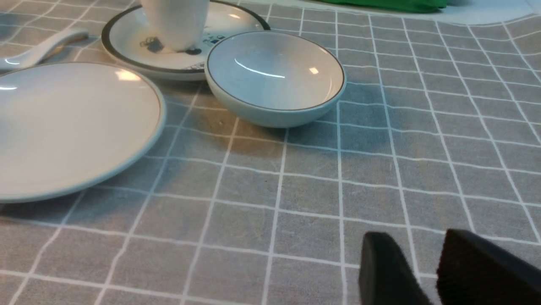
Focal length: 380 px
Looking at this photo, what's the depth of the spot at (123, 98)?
358 millimetres

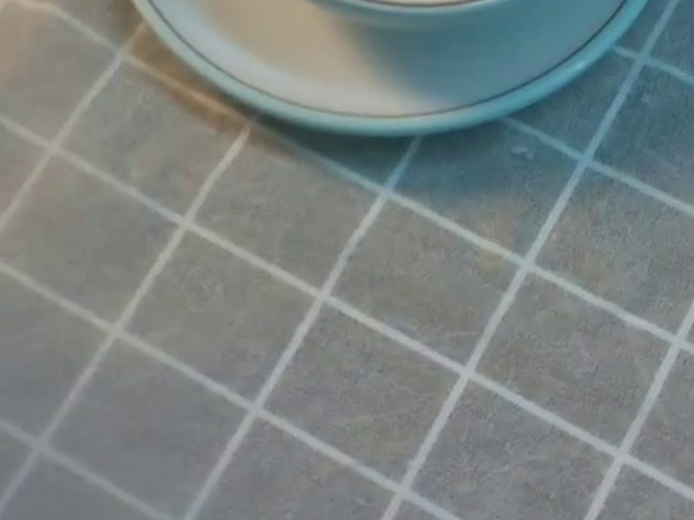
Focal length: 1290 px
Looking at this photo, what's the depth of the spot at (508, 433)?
367 millimetres

